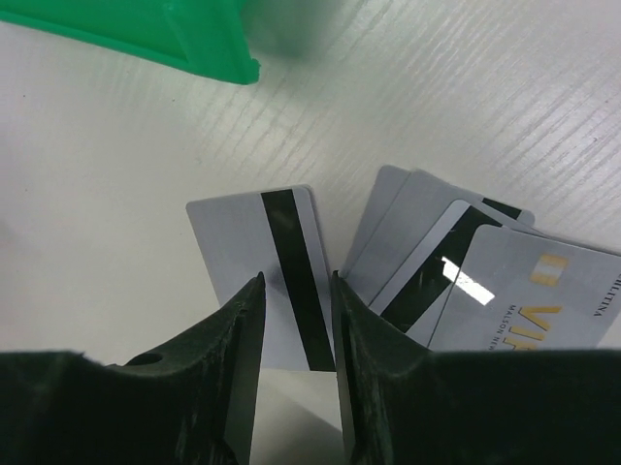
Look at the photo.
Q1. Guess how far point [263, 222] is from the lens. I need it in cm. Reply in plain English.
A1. The camera is separated from point [263, 222] by 14.9 centimetres.

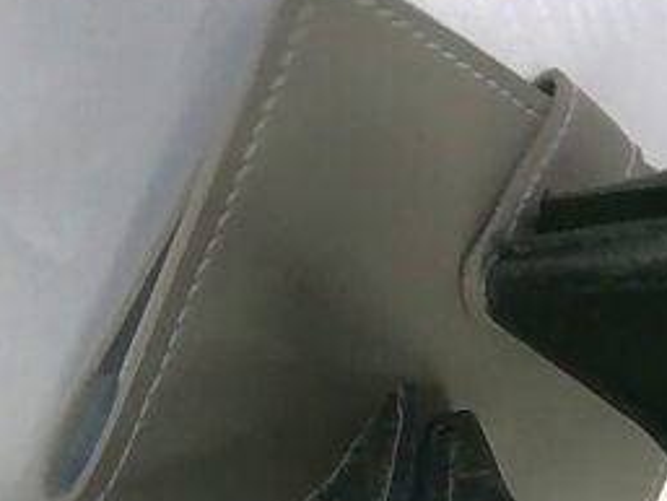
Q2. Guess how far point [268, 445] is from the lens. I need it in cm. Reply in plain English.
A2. The camera is separated from point [268, 445] by 13.7 centimetres.

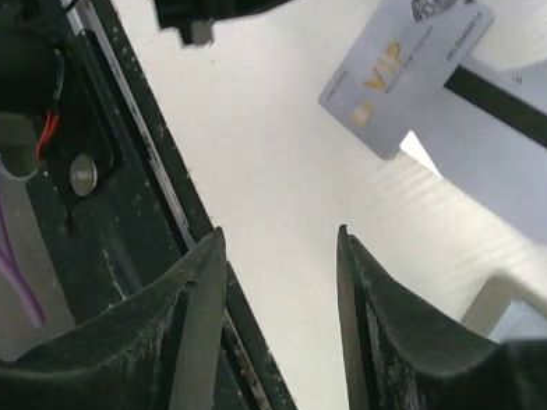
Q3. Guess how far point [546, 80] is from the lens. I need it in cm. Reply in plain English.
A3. The camera is separated from point [546, 80] by 22.7 centimetres.

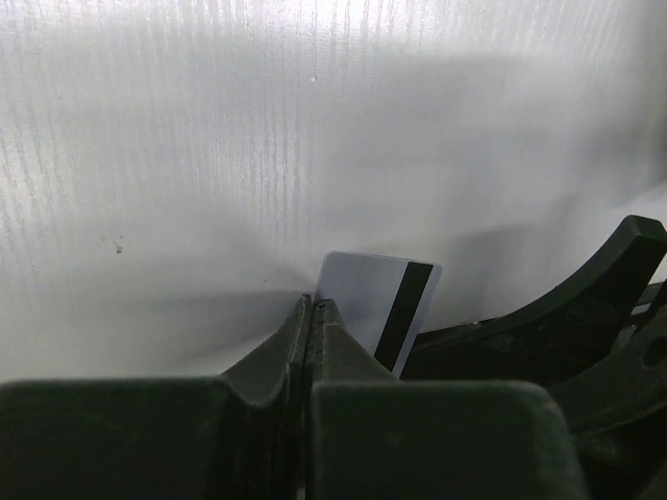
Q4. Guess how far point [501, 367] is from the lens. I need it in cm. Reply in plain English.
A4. The camera is separated from point [501, 367] by 16.4 centimetres.

